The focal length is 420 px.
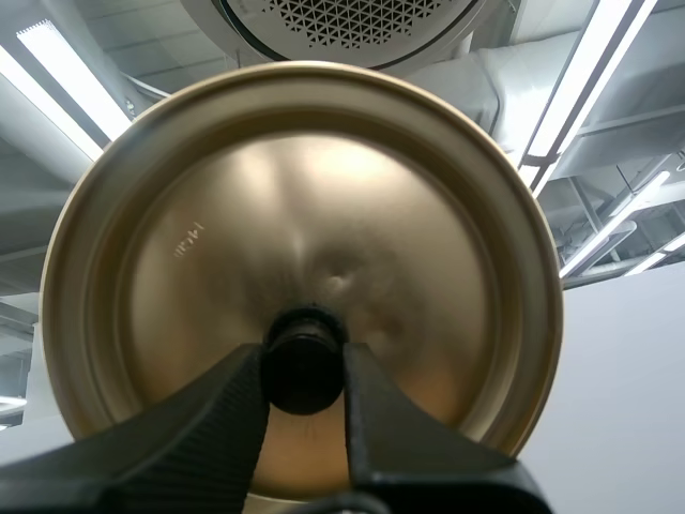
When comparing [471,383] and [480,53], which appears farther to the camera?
[480,53]

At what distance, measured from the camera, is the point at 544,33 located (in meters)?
2.114

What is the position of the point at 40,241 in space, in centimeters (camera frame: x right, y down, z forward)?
(-188.7, -8.9, 250.7)

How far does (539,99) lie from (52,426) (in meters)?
2.314

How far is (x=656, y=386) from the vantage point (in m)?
0.433

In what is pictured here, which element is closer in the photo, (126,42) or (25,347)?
(126,42)

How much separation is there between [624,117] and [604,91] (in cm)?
33.9

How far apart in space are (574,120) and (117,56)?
7.923 ft

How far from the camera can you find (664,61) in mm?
1979

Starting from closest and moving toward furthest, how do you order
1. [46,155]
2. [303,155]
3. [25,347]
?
[303,155] < [46,155] < [25,347]

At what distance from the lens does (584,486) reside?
0.397 m

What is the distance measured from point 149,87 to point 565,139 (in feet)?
7.285

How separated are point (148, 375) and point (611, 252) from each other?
585.8 cm

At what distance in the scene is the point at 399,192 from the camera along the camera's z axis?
154 millimetres

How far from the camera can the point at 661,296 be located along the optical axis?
1.619ft

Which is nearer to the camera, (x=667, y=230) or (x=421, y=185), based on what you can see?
(x=421, y=185)

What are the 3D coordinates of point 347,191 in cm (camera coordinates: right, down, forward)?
(-0.1, -2.4, 15.3)

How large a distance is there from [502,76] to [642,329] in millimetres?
1908

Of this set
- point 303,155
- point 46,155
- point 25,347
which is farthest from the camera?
point 25,347

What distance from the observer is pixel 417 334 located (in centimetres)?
15.9

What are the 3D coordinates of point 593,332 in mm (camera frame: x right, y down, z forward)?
(283, 89, 481)

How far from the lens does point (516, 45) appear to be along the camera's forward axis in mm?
2119

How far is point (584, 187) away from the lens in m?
4.021
